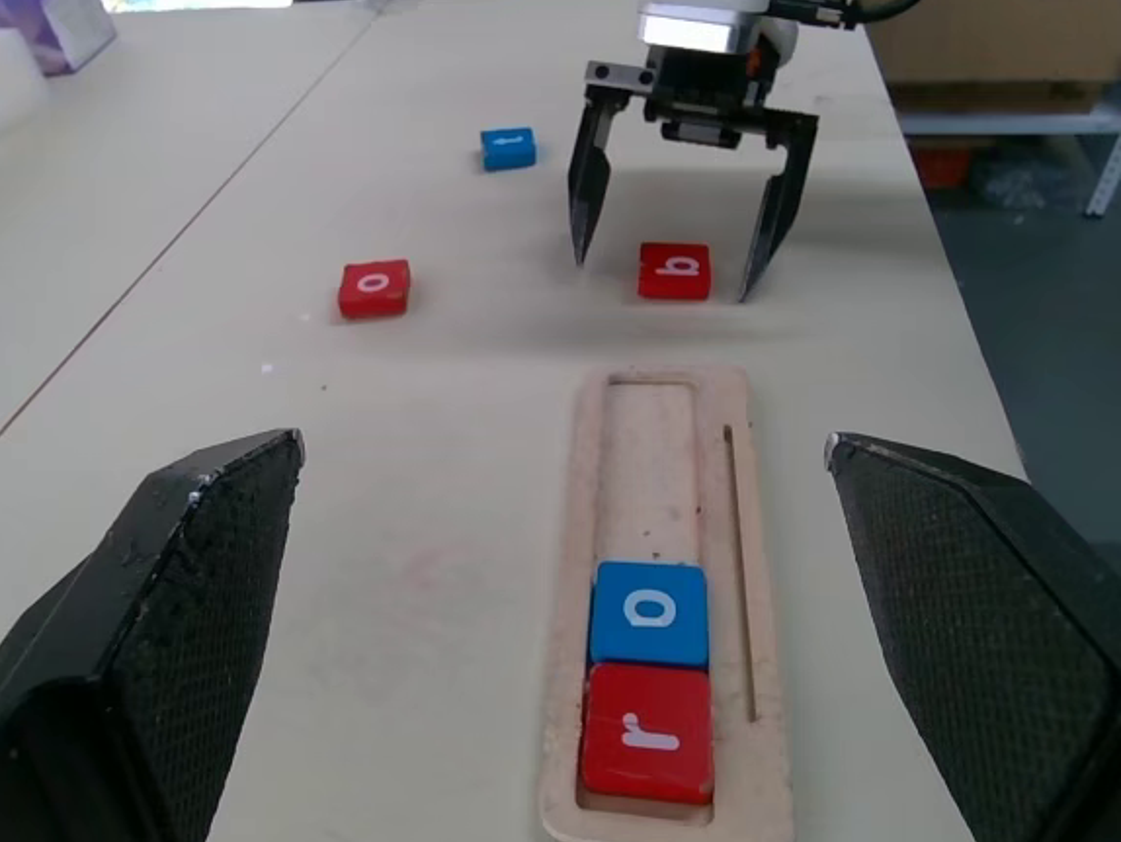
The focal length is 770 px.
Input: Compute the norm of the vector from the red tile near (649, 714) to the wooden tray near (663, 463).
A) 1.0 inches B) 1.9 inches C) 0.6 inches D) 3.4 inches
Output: D
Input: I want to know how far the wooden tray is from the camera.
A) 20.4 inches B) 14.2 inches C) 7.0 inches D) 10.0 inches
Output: D
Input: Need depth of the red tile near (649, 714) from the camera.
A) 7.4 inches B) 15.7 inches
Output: A
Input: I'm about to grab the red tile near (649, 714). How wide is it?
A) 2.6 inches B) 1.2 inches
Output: B
